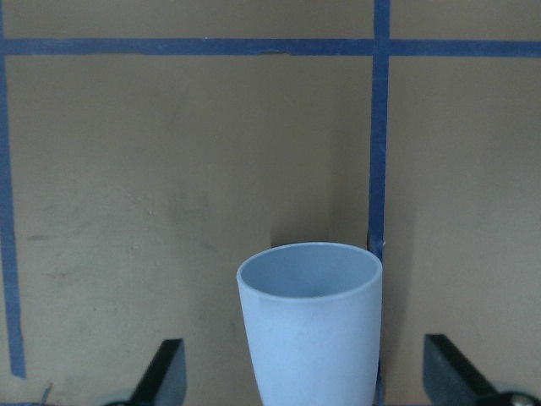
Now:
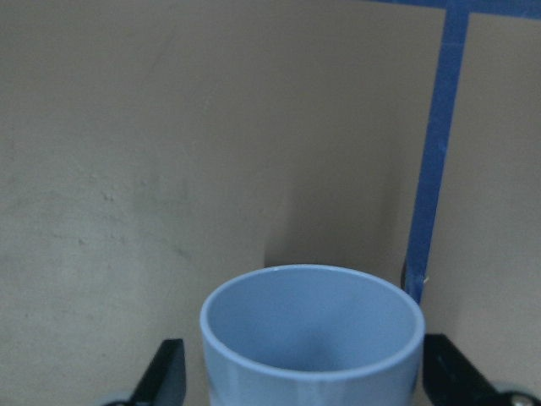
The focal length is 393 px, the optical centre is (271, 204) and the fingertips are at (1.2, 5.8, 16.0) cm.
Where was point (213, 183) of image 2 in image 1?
[226, 194]
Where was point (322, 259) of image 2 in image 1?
[311, 237]
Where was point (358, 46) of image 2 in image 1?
[315, 88]
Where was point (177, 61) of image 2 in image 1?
[191, 111]
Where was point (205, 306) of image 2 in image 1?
[239, 272]
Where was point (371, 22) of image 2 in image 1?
[322, 70]
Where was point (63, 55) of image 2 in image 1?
[107, 115]
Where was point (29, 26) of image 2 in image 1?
[79, 97]
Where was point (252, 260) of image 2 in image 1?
[261, 244]
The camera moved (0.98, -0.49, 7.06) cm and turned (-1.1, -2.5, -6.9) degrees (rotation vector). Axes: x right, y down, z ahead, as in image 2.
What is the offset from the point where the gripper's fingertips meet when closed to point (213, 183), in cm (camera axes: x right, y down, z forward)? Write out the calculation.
In image 1: (226, 194)
Lens distortion: small
Without the rotation = (226, 194) rotated by (1.1, 2.5, 6.9) degrees = (245, 182)
Parallax in x = 245 - 213 = 32 px
Pixels from centre = 245 - 271 = -26 px
Depth = (focal length * move right - pixels from centre * move ahead) / parallax = (393 * 0.98 - (-26) * 7.06) / 32 = (385.14 - (-183.56)) / 32 = 568.7 / 32 = 17.8 cm
Right of the camera = (x - centre x) * depth / focal length = (213 - 271) * 17.8 / 393 = -2.6 cm
Down from the camera = (y - centre y) * depth / focal length = (183 - 204) * 17.8 / 393 = -1.0 cm
From the fingertips = (right, down, depth) - fingertips = (-2.6, -1.0, 17.8) - (1.2, 5.8, 16.0) = (-3.8, -6.8, 1.8) cm
Between the fingers? no
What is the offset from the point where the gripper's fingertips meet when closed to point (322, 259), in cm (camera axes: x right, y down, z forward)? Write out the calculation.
In image 1: (311, 237)
Lens distortion: small
Without the rotation = (311, 237) rotated by (1.1, 2.5, 6.9) degrees = (324, 235)
Parallax in y = 235 - 259 = -24 px
Pixels from centre = 235 - 204 = 31 px
Depth = (focal length * move down - pixels from centre * move ahead) / parallax = (393 * (-0.49) - 31 * 7.06) / (-24) = (-192.57 - 218.86) / (-24) = -411.43 / (-24) = 17.1 cm
Right of the camera = (x - centre x) * depth / focal length = (322 - 271) * 17.1 / 393 = 2.2 cm
Down from the camera = (y - centre y) * depth / focal length = (259 - 204) * 17.1 / 393 = 2.4 cm
From the fingertips = (right, down, depth) - fingertips = (2.2, 2.4, 17.1) - (1.2, 5.8, 16.0) = (1.0, -3.4, 1.1) cm
Between the fingers? no
